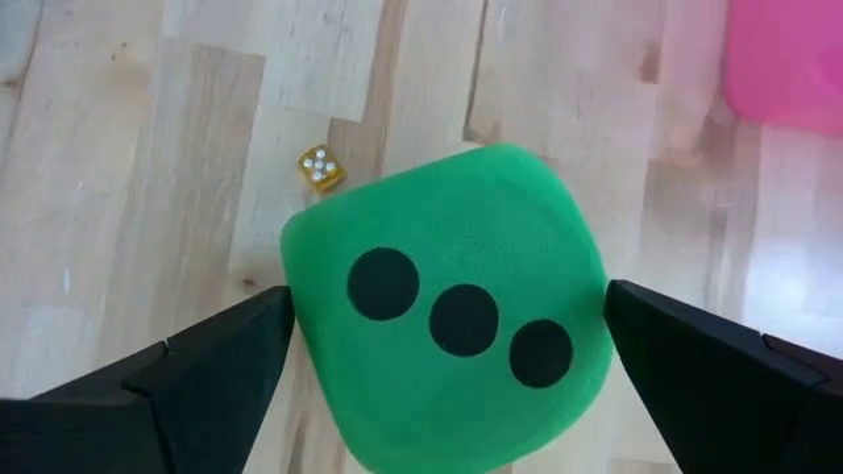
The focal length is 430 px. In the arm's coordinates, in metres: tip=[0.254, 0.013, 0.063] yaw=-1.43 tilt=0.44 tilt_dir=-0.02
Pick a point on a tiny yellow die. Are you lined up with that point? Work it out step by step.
Tiny yellow die: at (318, 167)
Spot straight below the gripper: (462, 308)
Error right in the picture ≈ -0.047 m
Error up in the picture ≈ 0.049 m
Picture right, in the arm's axes = (cos(yaw), sin(yaw)) = (cos(-1.43), sin(-1.43)) = (0.140, -0.990)
Picture up, in the arm's axes = (-sin(yaw), cos(yaw)) = (0.990, 0.140)
Move = error right · picture right + error up · picture up = -0.047 · (0.140, -0.990) + 0.049 · (0.990, 0.140) = (0.042, 0.053) m
Target = tip + move = (0.254, 0.013) + (0.042, 0.053) = (0.296, 0.066) m
Distance to move = √(0.042² + 0.053²) = 0.068 m
Lined up (within 0.02 m)? 0.068 ≥ 0.02, so no
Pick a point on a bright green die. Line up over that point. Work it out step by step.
Bright green die: at (448, 317)
Spot straight below the gripper: (462, 308)
Error right in the picture ≈ -0.004 m
Error up in the picture ≈ -0.001 m
Picture right, in the arm's axes = (cos(yaw), sin(yaw)) = (cos(-1.43), sin(-1.43)) = (0.140, -0.990)
Picture up, in the arm's axes = (-sin(yaw), cos(yaw)) = (0.990, 0.140)
Move = error right · picture right + error up · picture up = -0.004 · (0.140, -0.990) + (-0.001) · (0.990, 0.140) = (-0.002, 0.004) m
Target = tip + move = (0.254, 0.013) + (-0.002, 0.004) = (0.252, 0.017) m
Distance to move = √((-0.002)² + 0.004²) = 0.004 m
Lined up already (within 0.02 m)? 0.004 < 0.02, so yes
